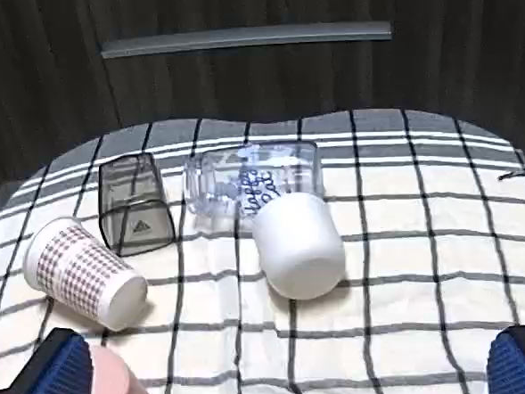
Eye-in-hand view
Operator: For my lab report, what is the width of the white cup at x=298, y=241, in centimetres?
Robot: 6.3 cm
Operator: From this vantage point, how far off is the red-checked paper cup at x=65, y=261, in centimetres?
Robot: 41.2 cm
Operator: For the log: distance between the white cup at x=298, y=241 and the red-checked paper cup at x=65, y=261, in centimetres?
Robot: 18.7 cm
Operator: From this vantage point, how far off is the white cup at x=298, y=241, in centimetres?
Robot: 41.5 cm
